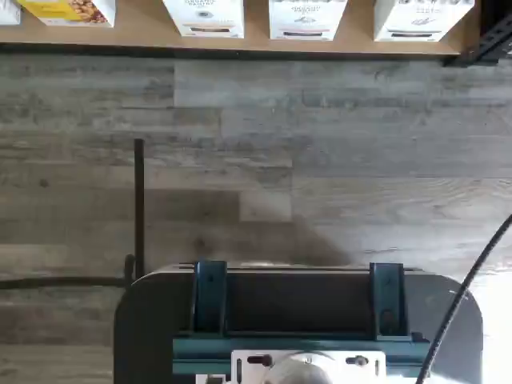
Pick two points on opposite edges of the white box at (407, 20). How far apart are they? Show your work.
True span ≈ 14.5 cm
Edges: (374, 20), (458, 20)
Span in pixels = 458 - 374 = 84 px
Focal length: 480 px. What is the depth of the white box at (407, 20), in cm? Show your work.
Distance = focal length × true span / span in pixels = 480 × 14.5 / 84 = 82.9 cm
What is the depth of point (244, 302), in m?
0.637
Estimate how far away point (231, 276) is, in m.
0.642
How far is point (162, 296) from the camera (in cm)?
63.9
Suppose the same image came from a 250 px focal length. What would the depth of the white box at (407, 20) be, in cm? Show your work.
Distance = focal length × true span / span in pixels = 250 × 14.5 / 84 = 43.2 cm
